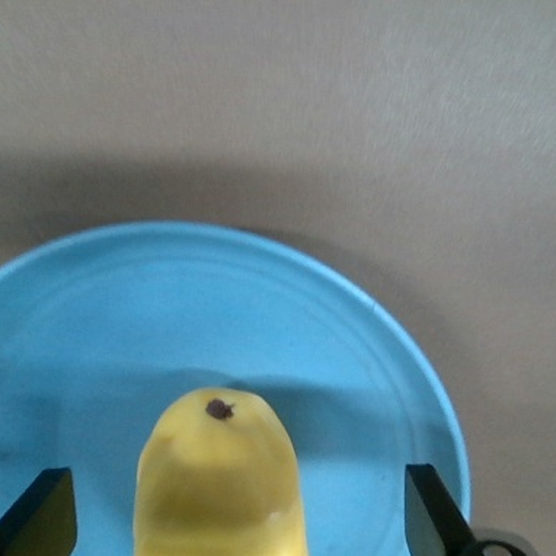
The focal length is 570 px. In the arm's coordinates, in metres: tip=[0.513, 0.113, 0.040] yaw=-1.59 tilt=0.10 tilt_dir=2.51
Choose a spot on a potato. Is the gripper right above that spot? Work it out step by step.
Potato: at (224, 513)
Spot straight below the gripper: (241, 486)
Error right in the picture ≈ -0.002 m
Error up in the picture ≈ 0.004 m
Picture right, in the arm's axes = (cos(yaw), sin(yaw)) = (cos(-1.59), sin(-1.59)) = (-0.019, -1.000)
Picture up, in the arm's axes = (-sin(yaw), cos(yaw)) = (1.000, -0.019)
Move = error right · picture right + error up · picture up = -0.002 · (-0.019, -1.000) + 0.004 · (1.000, -0.019) = (0.004, 0.002) m
Target = tip + move = (0.513, 0.113) + (0.004, 0.002) = (0.517, 0.115) m
Length of the move = √(0.004² + 0.002²) = 0.004 m
Lined up (within 0.02 m)? 0.004 < 0.02, so yes
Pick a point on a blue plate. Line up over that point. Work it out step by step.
Blue plate: at (42, 367)
Spot straight below the gripper: (241, 486)
Error right in the picture ≈ -0.072 m
Error up in the picture ≈ 0.024 m
Picture right, in the arm's axes = (cos(yaw), sin(yaw)) = (cos(-1.59), sin(-1.59)) = (-0.019, -1.000)
Picture up, in the arm's axes = (-sin(yaw), cos(yaw)) = (1.000, -0.019)
Move = error right · picture right + error up · picture up = -0.072 · (-0.019, -1.000) + 0.024 · (1.000, -0.019) = (0.025, 0.072) m
Target = tip + move = (0.513, 0.113) + (0.025, 0.072) = (0.538, 0.185) m
Length of the move = √(0.025² + 0.072²) = 0.076 m
Lined up to begin with (within 0.02 m)? 0.076 ≥ 0.02, so no
